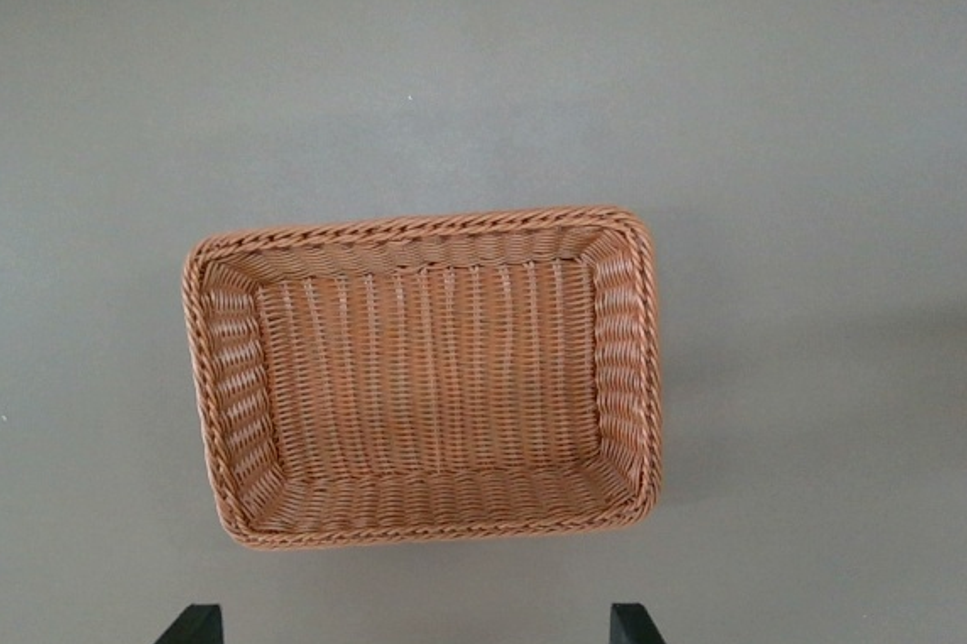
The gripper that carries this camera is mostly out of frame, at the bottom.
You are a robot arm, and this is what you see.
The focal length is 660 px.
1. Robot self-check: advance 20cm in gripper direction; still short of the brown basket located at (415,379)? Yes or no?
yes
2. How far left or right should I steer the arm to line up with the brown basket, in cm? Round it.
left: 3cm
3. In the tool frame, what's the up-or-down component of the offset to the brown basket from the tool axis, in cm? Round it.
up: 2cm
